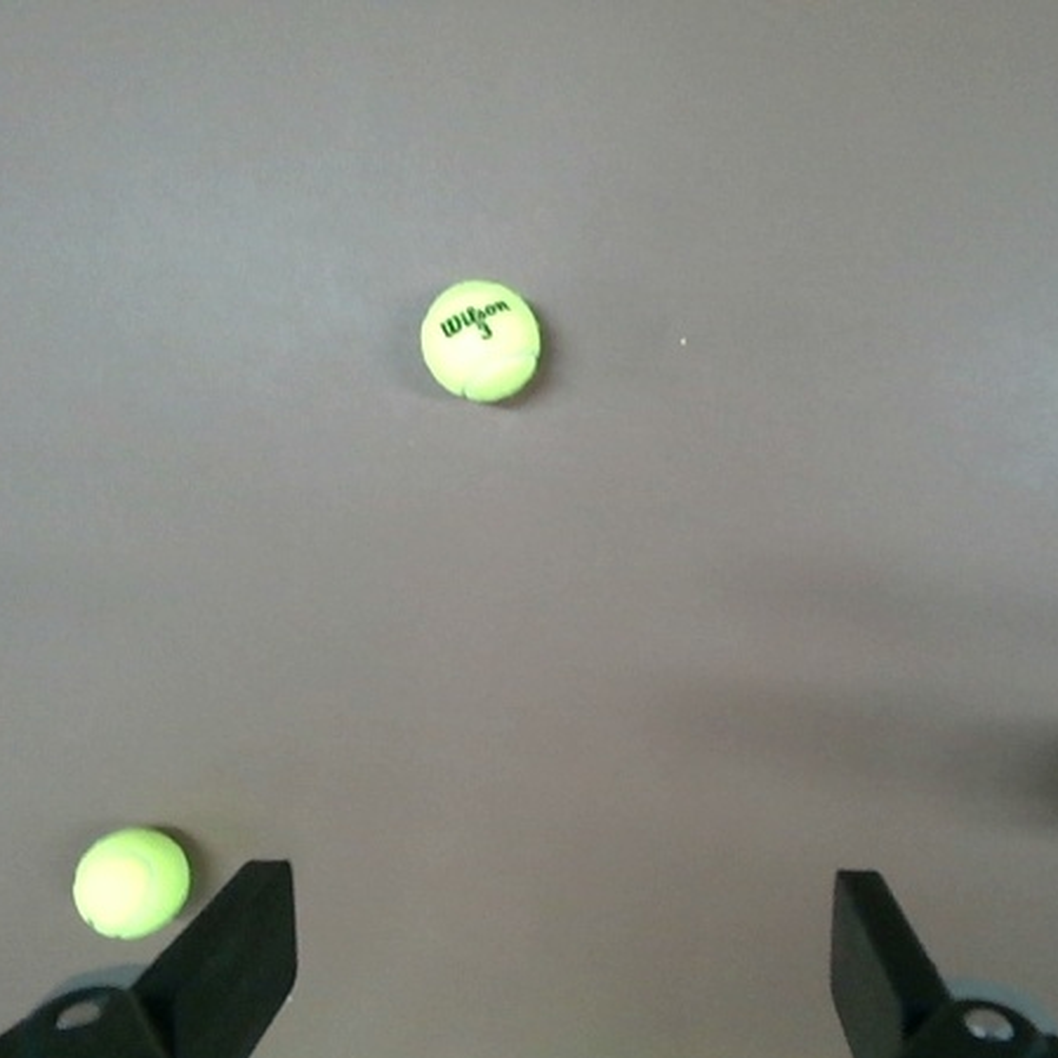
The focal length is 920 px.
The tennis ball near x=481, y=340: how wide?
2.6 in.

